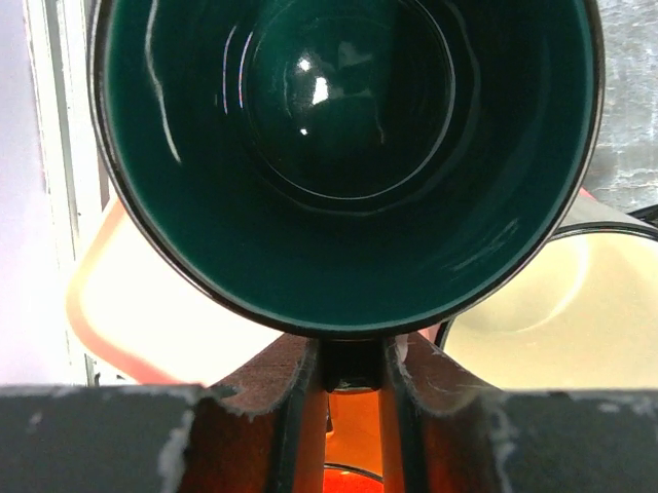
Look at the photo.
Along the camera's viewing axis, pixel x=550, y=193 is 3.6 in out.
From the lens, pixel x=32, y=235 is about 10.9 in away.
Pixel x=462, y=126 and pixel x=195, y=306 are 6.7 in apart.
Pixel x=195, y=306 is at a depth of 9.5 in.
